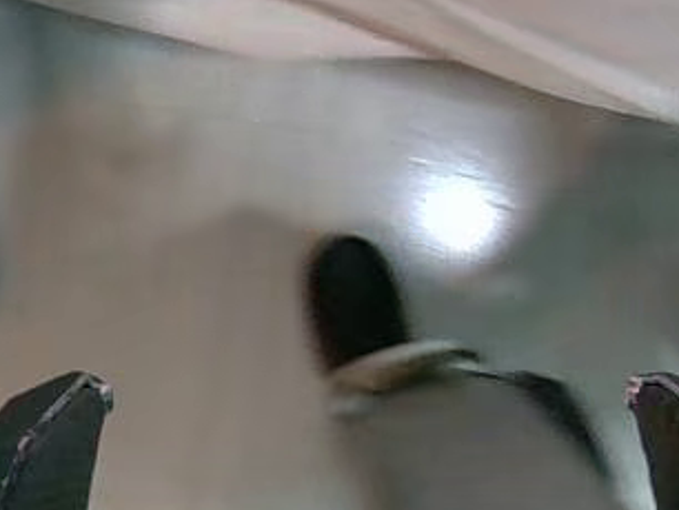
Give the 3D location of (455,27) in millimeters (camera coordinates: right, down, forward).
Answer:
(44, -87, 349)

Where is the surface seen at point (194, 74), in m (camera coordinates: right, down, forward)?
(-0.100, -0.124, 0.619)

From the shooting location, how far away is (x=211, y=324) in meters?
0.617

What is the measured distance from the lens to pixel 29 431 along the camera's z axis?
3.46 inches

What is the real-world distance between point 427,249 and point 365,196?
5.7cm

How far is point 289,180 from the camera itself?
62.0 cm

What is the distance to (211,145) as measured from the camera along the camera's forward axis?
0.616 metres

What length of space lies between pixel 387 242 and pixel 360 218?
0.083 ft

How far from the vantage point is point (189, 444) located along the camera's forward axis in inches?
24.40

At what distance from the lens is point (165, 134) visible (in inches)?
24.16

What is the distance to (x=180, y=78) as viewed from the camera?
618 mm

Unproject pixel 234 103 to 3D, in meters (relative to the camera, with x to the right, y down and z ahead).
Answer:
(-0.073, -0.104, 0.619)

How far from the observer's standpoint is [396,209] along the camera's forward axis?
0.630 meters

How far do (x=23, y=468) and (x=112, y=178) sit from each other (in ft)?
1.806

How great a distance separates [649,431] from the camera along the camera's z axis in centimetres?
11.1
